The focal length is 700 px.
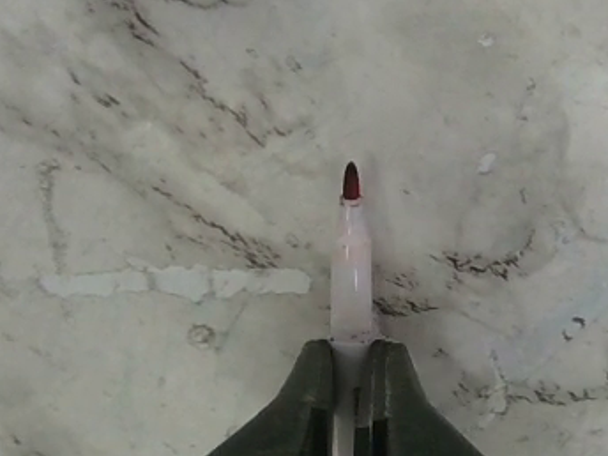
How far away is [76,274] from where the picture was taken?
0.165 m

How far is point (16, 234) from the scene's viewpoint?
16.5 centimetres

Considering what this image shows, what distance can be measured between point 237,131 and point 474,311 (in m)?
0.063

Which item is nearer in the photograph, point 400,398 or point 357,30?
point 400,398

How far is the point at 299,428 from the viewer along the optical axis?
9.4 centimetres

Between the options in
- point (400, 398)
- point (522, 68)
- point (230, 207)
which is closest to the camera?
point (400, 398)

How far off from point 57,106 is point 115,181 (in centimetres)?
1.9

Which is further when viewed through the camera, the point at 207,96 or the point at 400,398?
the point at 207,96

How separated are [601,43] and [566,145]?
0.020m

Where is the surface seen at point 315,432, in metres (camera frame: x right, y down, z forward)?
(0.002, 0.028, 0.094)

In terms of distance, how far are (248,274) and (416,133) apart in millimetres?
48

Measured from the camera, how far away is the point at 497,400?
15.0 centimetres

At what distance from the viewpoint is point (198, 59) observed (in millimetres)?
146

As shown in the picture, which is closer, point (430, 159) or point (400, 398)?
point (400, 398)

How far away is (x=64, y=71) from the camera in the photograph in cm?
15.3

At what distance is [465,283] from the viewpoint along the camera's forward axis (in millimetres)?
145

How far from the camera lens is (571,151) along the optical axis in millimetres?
134

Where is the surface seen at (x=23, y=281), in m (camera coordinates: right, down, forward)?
(-0.064, 0.013, 0.168)

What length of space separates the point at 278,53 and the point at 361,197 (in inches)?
1.29

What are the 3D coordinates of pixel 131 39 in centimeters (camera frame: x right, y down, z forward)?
(-3.4, -3.8, 14.8)

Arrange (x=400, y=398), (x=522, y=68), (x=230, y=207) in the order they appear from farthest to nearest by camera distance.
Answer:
(x=230, y=207) → (x=522, y=68) → (x=400, y=398)

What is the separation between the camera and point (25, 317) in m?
0.170

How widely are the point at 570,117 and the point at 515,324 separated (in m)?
0.045
